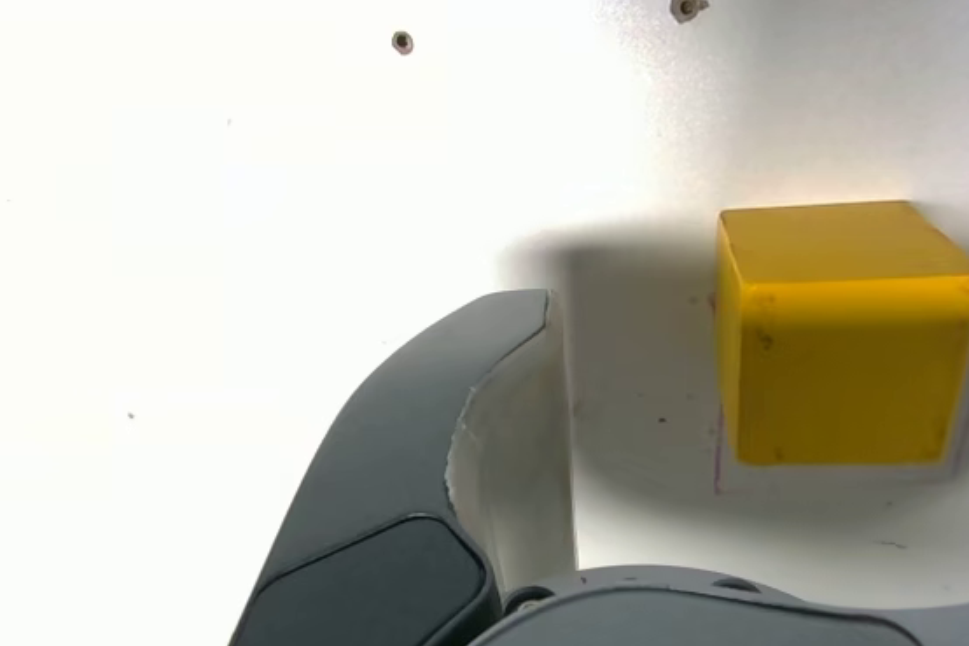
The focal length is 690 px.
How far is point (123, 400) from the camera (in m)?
0.198
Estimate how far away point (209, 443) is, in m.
0.203
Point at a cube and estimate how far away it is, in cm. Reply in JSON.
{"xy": [849, 335], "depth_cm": 12.0}
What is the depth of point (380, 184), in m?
0.157
